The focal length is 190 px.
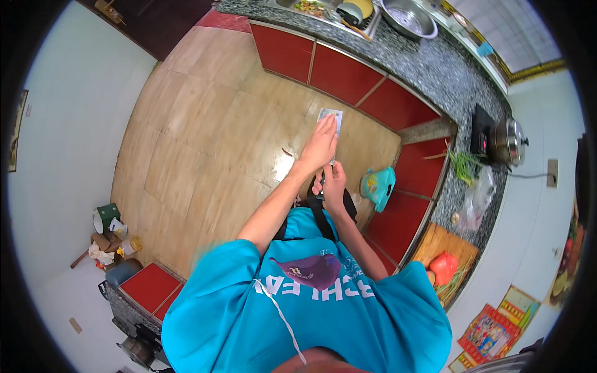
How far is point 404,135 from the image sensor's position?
50.46 inches

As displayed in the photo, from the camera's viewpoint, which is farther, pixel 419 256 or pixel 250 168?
pixel 250 168

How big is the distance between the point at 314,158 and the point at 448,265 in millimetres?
780

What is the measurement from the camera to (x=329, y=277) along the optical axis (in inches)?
12.15

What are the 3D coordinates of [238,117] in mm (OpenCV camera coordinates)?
(-461, -498, 1332)

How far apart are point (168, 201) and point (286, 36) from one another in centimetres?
155.5

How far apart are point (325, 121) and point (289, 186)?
8.74 inches

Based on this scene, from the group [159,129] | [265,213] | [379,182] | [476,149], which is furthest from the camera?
[159,129]

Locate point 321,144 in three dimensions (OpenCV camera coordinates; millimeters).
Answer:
(55, -97, 470)

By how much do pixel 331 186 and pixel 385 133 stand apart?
44.57 inches

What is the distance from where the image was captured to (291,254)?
0.387 m

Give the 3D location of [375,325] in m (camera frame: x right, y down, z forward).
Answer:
(0.103, 0.192, 0.188)

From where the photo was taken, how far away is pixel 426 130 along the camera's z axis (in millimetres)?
1012

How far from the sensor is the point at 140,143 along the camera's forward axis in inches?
51.75

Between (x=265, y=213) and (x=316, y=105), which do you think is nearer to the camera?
(x=265, y=213)

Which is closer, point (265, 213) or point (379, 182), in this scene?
point (265, 213)

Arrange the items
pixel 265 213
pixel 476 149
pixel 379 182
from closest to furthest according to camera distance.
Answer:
pixel 265 213
pixel 476 149
pixel 379 182

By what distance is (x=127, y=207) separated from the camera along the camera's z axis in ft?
4.411

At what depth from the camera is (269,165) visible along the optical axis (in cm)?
139.9

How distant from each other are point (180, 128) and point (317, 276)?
1.562 m

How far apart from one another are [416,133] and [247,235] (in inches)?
50.83

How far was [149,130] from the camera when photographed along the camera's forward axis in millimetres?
1298

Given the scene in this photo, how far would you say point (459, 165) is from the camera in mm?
651
